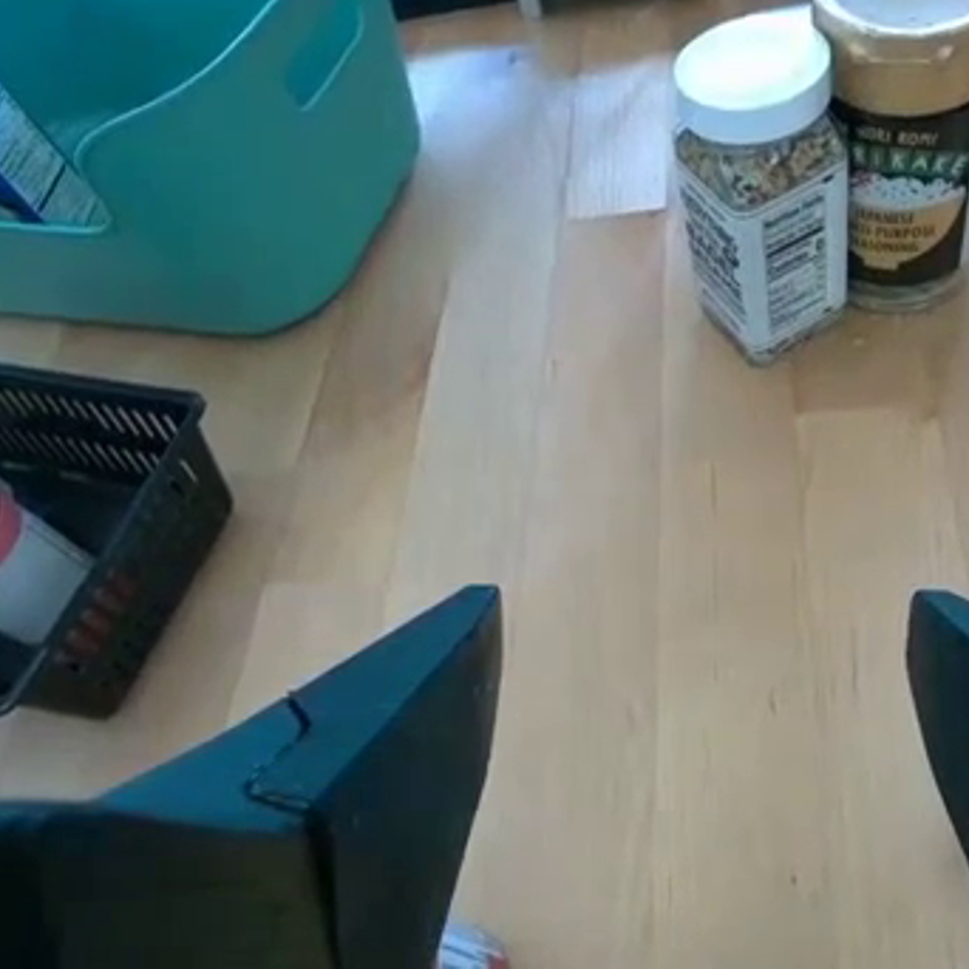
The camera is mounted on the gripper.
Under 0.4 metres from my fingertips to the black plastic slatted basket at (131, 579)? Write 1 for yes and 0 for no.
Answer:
1
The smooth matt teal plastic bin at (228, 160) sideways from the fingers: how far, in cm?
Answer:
From here, 14.8 centimetres left.
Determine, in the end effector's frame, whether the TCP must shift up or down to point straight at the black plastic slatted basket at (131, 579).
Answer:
You'd move down.
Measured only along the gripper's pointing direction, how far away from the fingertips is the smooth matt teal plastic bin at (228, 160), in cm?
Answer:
That'd be 24.0 centimetres.
